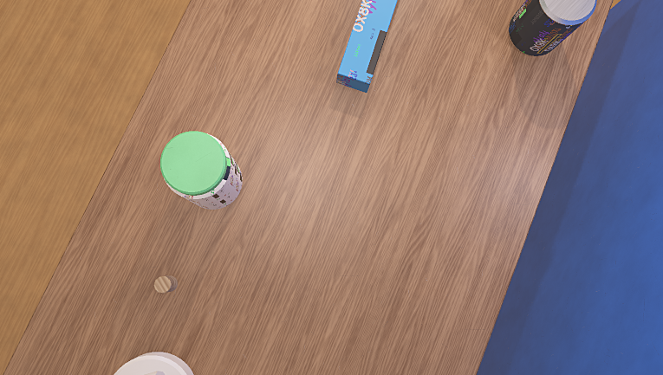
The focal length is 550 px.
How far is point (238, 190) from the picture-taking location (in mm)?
707

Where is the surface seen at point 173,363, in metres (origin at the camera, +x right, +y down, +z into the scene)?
(-0.190, 0.212, 0.662)

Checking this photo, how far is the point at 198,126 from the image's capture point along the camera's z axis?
2.420 feet

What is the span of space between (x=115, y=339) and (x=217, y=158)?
0.287 meters

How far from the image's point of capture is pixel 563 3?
667 millimetres

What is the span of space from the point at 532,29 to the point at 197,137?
450 millimetres

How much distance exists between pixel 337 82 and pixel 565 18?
29.7cm

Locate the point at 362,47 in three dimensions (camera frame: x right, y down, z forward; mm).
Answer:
(41, -185, 723)

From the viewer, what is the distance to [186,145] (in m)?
0.593

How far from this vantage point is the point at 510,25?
764mm

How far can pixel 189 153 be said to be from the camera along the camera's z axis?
0.592 m

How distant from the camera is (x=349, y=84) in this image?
2.435 ft

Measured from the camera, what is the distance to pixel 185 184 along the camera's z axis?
1.926 feet

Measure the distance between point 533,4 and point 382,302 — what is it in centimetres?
42.6

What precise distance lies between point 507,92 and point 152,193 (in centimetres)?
50.3

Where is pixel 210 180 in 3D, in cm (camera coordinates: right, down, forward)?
(-13.0, -0.7, 58.9)

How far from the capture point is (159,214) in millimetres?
719
